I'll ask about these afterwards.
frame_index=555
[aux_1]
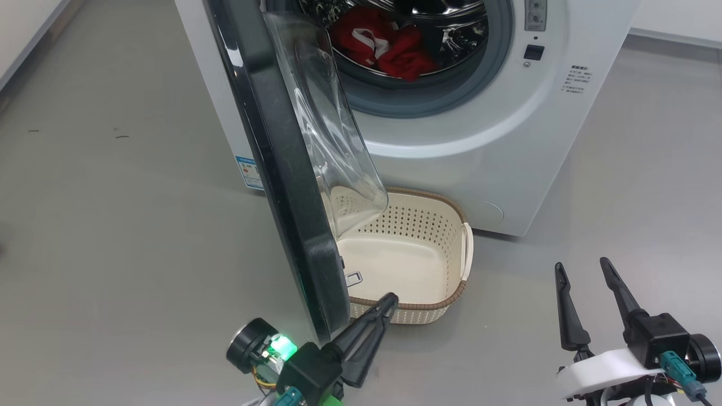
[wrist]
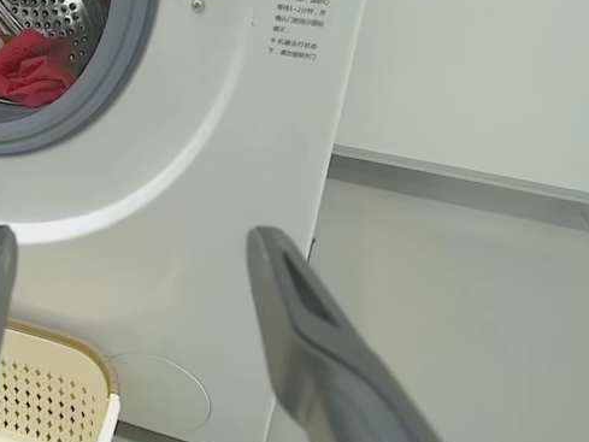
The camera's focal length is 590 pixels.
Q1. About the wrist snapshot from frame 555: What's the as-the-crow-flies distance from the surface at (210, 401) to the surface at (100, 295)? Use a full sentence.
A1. The 3D distance between the surface at (210, 401) and the surface at (100, 295) comes to 13.4 centimetres.

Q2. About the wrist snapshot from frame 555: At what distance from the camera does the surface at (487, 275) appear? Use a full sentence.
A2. In camera coordinates, the surface at (487, 275) has a depth of 93.5 centimetres.

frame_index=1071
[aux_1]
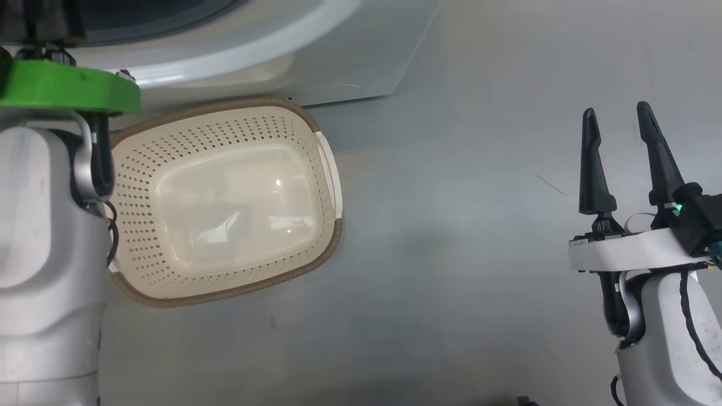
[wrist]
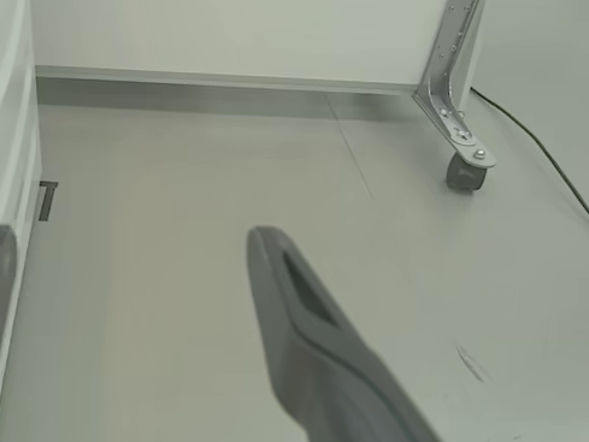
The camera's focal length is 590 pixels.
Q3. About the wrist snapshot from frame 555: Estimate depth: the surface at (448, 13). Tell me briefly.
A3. The depth of the surface at (448, 13) is 89.7 centimetres.

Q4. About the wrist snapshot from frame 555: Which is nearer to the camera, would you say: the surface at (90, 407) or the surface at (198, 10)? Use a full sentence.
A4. Between the surface at (90, 407) and the surface at (198, 10), the one closer to the camera is the surface at (198, 10).

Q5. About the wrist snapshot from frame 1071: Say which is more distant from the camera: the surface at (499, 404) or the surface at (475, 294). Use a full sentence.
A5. Looking at the surface at (499, 404) and the surface at (475, 294), the one further back is the surface at (475, 294).

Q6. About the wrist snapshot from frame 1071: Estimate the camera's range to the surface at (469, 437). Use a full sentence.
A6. From where the picture was taken, the surface at (469, 437) is about 57.7 centimetres away.

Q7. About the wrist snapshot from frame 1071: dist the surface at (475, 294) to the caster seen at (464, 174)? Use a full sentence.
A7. The real-world distance between the surface at (475, 294) and the caster seen at (464, 174) is approximately 19.4 centimetres.

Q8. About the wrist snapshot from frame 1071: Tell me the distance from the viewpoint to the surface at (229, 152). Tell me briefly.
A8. The surface at (229, 152) sits 83.4 centimetres from the camera.

